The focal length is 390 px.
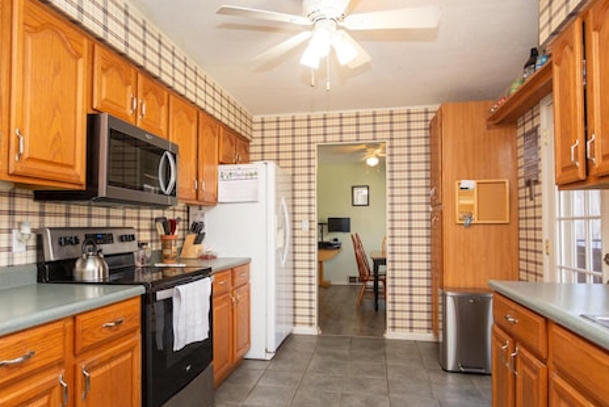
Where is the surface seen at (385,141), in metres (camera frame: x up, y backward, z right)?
(0.64, -4.13, 0.83)

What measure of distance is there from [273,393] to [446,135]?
2496 mm

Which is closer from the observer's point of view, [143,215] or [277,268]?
[143,215]

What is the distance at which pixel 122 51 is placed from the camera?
6.73ft

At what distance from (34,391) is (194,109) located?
2234 mm

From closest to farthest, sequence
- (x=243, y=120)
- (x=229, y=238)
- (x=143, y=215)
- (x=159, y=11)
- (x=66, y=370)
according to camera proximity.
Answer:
(x=66, y=370) → (x=159, y=11) → (x=143, y=215) → (x=229, y=238) → (x=243, y=120)

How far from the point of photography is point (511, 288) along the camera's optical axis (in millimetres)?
1724

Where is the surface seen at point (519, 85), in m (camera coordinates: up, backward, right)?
(0.75, -2.61, 1.38)

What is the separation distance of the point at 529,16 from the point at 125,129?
2347mm

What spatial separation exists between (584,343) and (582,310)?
0.16 meters

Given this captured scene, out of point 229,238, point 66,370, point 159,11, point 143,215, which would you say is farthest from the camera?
point 229,238

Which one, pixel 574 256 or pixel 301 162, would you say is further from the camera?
pixel 301 162

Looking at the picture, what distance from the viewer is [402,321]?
155 inches

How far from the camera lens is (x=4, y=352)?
1.06 meters

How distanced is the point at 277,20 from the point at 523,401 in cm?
194

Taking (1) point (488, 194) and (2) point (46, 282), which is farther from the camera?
(1) point (488, 194)

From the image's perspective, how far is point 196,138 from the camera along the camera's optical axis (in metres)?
2.98

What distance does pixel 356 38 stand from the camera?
2582 mm

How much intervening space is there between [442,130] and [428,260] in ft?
4.27

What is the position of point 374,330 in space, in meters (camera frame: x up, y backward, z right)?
(-1.37, -4.19, 0.75)

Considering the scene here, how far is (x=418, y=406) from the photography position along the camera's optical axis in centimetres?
243

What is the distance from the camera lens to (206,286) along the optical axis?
225 cm

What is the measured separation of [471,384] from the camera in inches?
111
